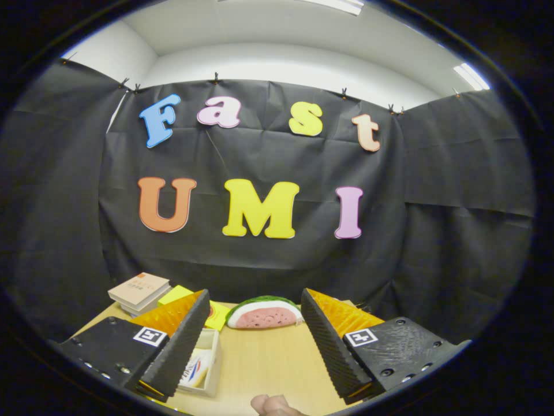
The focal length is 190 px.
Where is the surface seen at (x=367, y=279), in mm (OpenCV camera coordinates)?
(528, 457, 897)

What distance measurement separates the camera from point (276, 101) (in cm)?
81.5

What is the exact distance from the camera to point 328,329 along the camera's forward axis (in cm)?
8.2

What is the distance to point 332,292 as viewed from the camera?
2.889 feet

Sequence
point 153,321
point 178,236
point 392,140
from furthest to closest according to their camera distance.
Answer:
point 392,140, point 178,236, point 153,321

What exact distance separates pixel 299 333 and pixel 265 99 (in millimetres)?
1215

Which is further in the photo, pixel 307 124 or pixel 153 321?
pixel 307 124

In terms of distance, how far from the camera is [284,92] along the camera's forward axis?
2.688 feet

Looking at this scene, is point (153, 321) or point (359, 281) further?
point (359, 281)

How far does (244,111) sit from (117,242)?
101.9cm

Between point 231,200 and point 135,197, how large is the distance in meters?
0.494

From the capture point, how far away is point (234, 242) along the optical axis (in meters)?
0.799

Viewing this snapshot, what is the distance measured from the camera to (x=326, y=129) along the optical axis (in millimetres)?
858

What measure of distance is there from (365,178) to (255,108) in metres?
0.688

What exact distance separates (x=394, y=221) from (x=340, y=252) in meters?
0.375

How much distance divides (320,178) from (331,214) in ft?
0.648

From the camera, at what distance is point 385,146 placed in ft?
2.893

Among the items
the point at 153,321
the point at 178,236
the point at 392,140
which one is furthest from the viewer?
the point at 392,140

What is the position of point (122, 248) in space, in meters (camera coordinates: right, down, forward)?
(-0.801, 0.236, 0.694)

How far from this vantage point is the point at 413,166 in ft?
2.678

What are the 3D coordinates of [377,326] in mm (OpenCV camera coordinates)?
(56, 71, 67)

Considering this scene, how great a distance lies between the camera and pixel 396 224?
2.879 ft

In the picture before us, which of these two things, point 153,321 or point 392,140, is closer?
point 153,321
